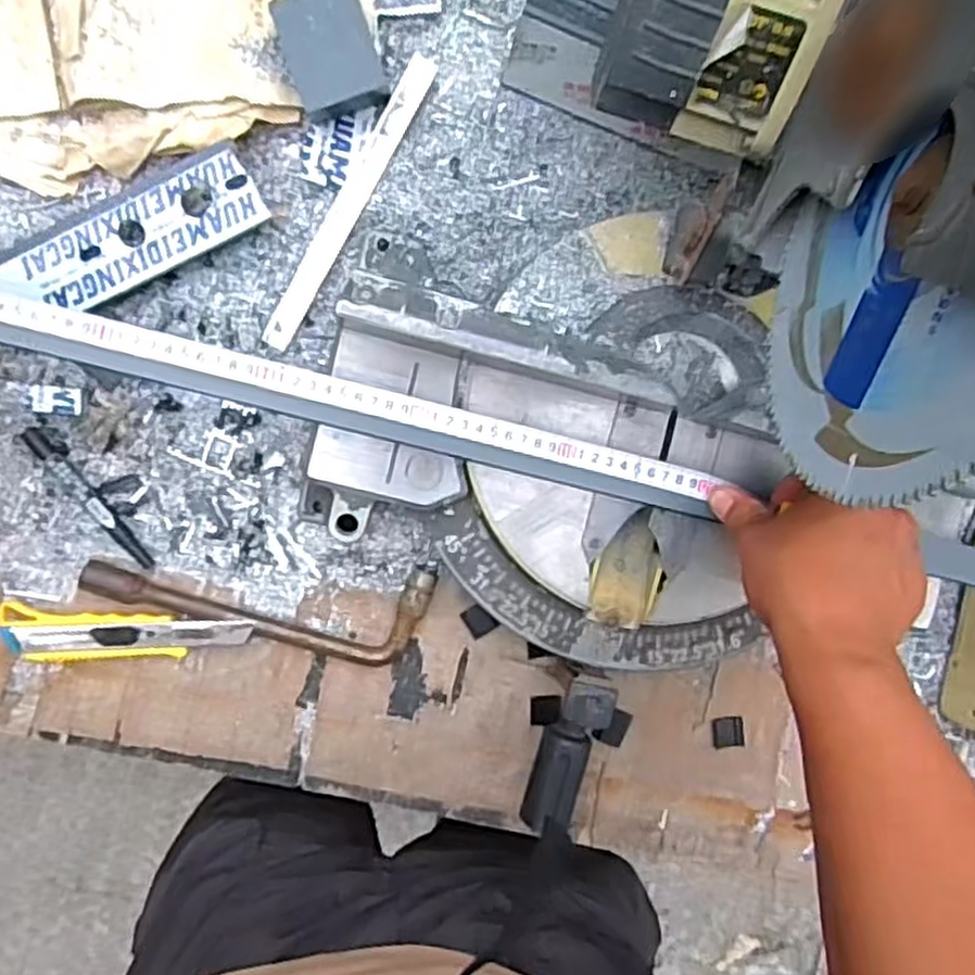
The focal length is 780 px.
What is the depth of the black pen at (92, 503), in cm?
58.5
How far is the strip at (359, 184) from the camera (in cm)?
59.0
